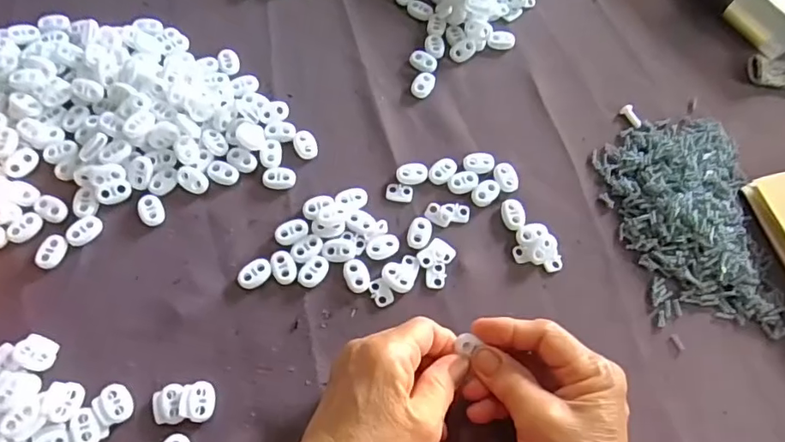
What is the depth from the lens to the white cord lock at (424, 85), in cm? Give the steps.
Opposite edges: (422, 72), (422, 98)
True size across the line of sight ≈ 2.0 cm
Size in the image = 98 − 72 = 26 px
Focal length ≈ 550 px
Depth = focal length × true size ÷ size in the image = 550 × 2.0 ÷ 26 = 42.3 cm
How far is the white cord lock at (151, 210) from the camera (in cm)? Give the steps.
Opposite edges: (150, 194), (150, 227)
True size across the line of sight ≈ 2.2 cm
Size in the image = 227 − 194 = 33 px
Depth = focal length × true size ÷ size in the image = 550 × 2.2 ÷ 33 = 36.7 cm
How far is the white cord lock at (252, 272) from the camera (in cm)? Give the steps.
Opposite edges: (239, 285), (270, 263)
True size across the line of sight ≈ 2.4 cm
Size in the image = √((270 − 239)² + (285 − 263)²) = 38 px
Depth = focal length × true size ÷ size in the image = 550 × 2.4 ÷ 38 = 34.7 cm
